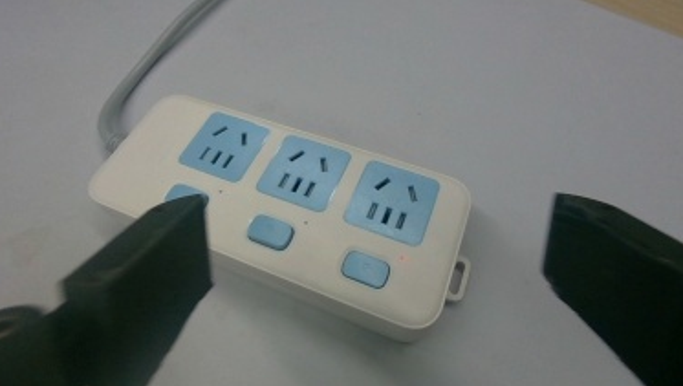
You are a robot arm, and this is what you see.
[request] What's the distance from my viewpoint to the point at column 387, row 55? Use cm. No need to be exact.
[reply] about 26 cm
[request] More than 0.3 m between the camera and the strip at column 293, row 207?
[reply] no
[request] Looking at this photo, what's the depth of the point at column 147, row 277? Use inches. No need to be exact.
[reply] about 3 in
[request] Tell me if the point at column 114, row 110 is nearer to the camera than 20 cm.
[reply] no
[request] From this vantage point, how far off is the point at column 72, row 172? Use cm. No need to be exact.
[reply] about 22 cm
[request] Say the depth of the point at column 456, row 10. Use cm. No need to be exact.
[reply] about 28 cm
